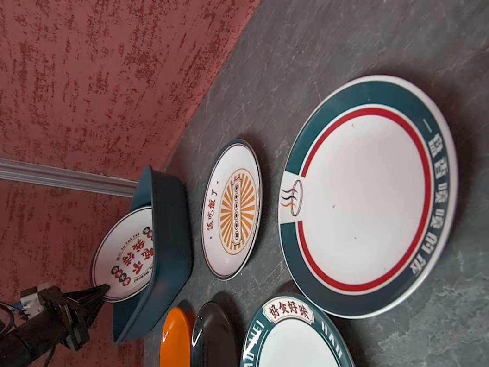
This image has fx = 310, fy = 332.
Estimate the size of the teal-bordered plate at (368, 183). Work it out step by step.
True span ≈ 17.4 cm
Edge pixels: (353, 317), (382, 76)
Span in pixels = sqrt((382 - 353)^2 + (317 - 76)^2) = 243 px
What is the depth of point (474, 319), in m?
0.186
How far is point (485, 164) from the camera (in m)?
0.190
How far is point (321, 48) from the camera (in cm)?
33.2
